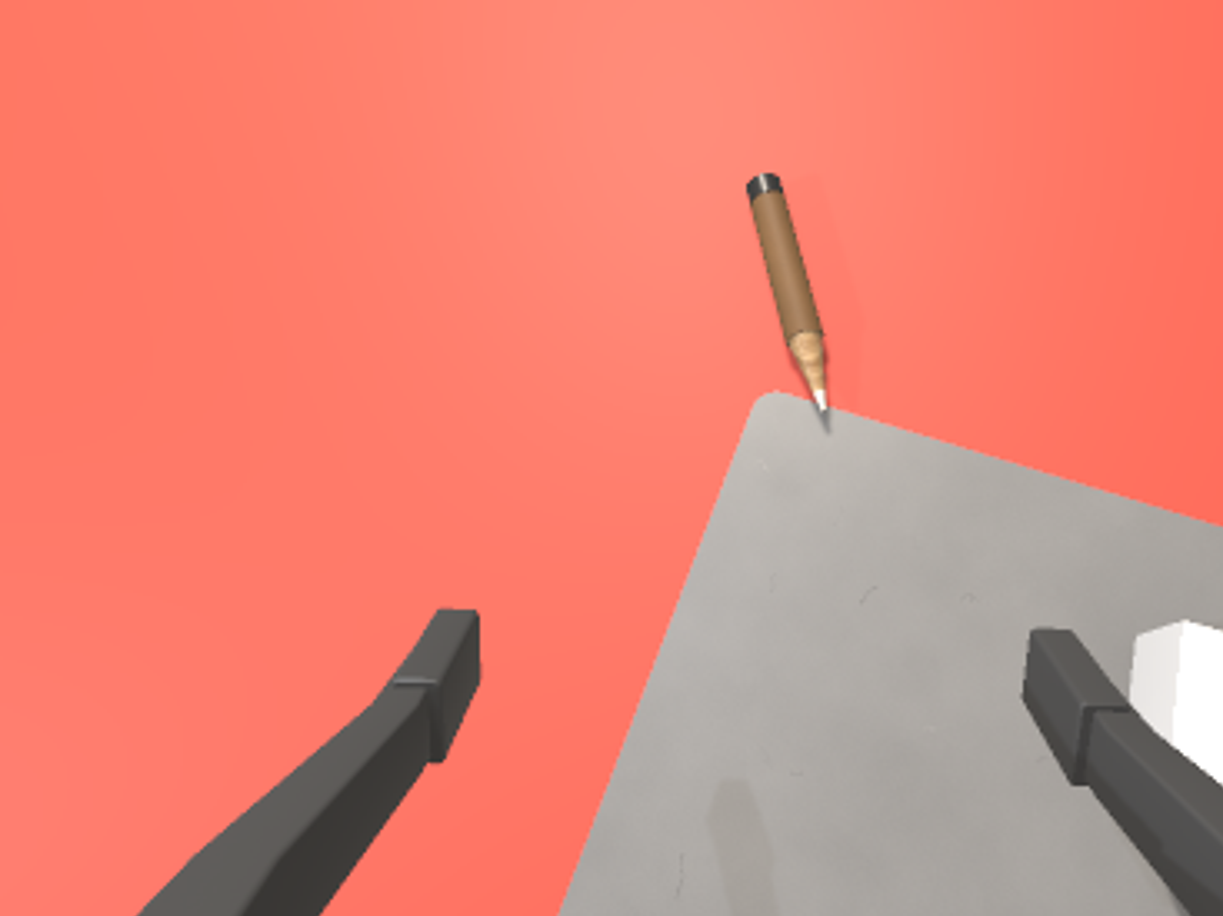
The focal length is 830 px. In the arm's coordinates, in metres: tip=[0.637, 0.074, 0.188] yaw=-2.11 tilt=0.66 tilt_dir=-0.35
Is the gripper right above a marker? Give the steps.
Marker: pixel (788, 278)
Where the gripper would land, going straight down: (786, 687)
Gap right in the image: about 0.003 m
Gap up in the image: about 0.147 m
Image right, in the arm's axes = (cos(yaw), sin(yaw)) = (cos(-2.11), sin(-2.11)) = (-0.513, -0.858)
Image up, in the arm's axes = (-sin(yaw), cos(yaw)) = (0.858, -0.513)
Move = gap right * image right + gap up * image up = 0.003 * (-0.513, -0.858) + 0.147 * (0.858, -0.513) = (0.125, -0.078) m
Target = tip + move = (0.637, 0.074) + (0.125, -0.078) = (0.762, -0.004) m
Length of the move = sqrt(0.125^2 + (-0.078)^2) = 0.147 m
Lined up (within 0.02 m)? 0.147 >= 0.02, so no
